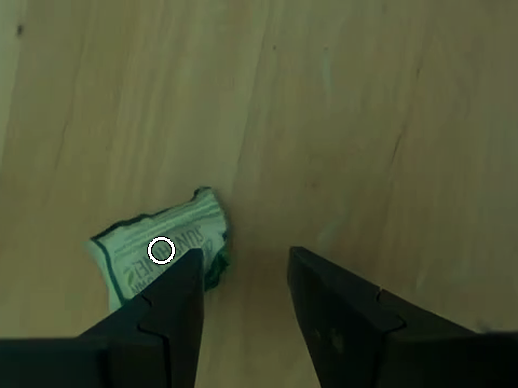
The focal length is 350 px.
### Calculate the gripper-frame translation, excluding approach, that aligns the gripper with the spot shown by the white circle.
0.027m left, then 0.000m up

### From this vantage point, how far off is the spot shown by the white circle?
0.114m

